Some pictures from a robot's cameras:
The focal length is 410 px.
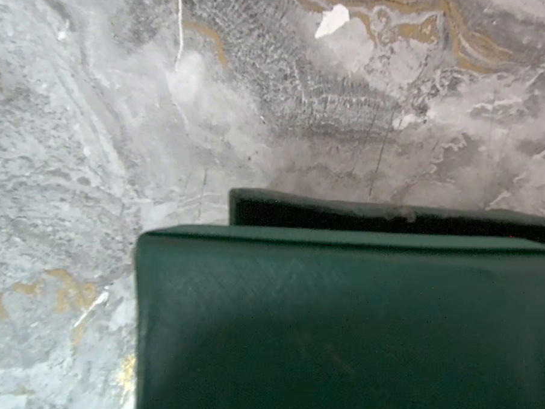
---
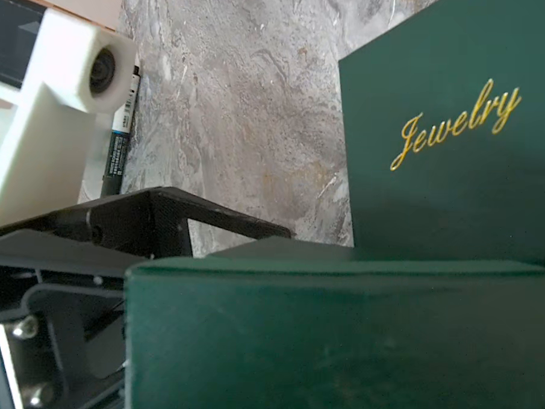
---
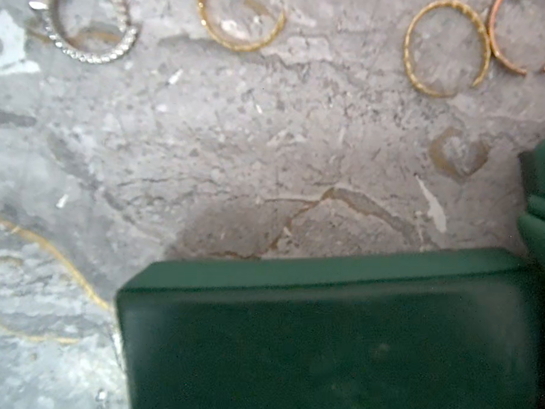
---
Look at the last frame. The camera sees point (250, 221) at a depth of 101 mm.
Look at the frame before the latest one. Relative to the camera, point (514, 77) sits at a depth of 101 mm.
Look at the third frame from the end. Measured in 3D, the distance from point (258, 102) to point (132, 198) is 51 mm.
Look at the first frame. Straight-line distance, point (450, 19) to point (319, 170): 63 mm.
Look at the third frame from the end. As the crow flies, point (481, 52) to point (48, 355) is 169 mm.
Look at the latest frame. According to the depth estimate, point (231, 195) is 101 mm from the camera.
